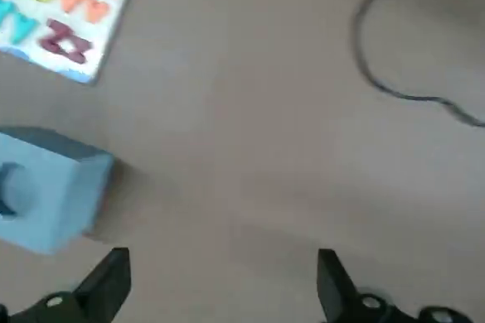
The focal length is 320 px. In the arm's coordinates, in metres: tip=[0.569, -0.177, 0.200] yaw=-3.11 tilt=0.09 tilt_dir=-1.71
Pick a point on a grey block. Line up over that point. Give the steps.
Grey block: pixel (33, 187)
Where the gripper would land: (235, 189)
Error right in the image ≈ -0.180 m
Error up in the image ≈ 0.013 m
Image right, in the arm's axes = (cos(yaw), sin(yaw)) = (cos(-3.11), sin(-3.11)) = (-1.000, -0.032)
Image up, in the arm's axes = (-sin(yaw), cos(yaw)) = (0.032, -1.000)
Move = error right × image right + error up × image up = -0.180 × (-1.000, -0.032) + 0.013 × (0.032, -1.000) = (0.180, -0.007) m
New position = tip + move = (0.569, -0.177) + (0.180, -0.007) = (0.749, -0.184) m
Length of the move = √(0.180² + (-0.007)²) = 0.180 m
Lined up before moving (within 0.02 m)? 0.180 ≥ 0.02, so no
